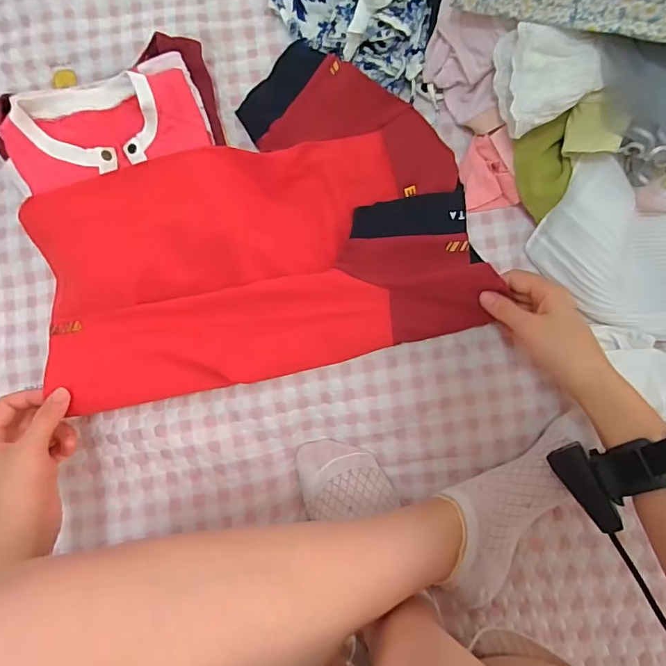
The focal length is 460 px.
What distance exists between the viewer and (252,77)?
1.641 feet

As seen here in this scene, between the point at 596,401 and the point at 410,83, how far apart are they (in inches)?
14.32

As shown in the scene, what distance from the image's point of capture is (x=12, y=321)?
47.6 cm

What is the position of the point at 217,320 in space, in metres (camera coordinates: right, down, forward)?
(-0.112, -0.012, 0.448)

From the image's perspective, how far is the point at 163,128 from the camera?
1.502 ft

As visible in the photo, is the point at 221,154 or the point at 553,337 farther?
the point at 221,154

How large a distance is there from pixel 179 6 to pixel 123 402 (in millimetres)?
433

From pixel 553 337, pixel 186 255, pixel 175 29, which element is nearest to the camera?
pixel 553 337

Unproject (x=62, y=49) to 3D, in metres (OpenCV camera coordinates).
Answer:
(-0.293, -0.307, 0.498)

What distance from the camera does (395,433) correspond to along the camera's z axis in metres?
0.48

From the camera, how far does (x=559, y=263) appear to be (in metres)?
0.45

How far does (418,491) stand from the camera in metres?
0.48

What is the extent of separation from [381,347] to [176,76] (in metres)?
0.33

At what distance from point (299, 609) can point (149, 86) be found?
45.9 cm

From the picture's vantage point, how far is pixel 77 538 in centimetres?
45.0

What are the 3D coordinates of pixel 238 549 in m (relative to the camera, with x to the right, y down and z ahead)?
(-0.053, 0.121, 0.258)

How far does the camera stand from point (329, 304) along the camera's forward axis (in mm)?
464

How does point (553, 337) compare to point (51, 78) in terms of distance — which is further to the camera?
point (51, 78)

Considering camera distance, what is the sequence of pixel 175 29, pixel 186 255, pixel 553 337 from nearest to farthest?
pixel 553 337 → pixel 186 255 → pixel 175 29

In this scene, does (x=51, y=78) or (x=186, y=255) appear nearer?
(x=186, y=255)

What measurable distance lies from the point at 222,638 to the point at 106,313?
317 mm

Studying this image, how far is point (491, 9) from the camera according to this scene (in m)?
0.41

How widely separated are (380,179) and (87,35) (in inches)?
14.09
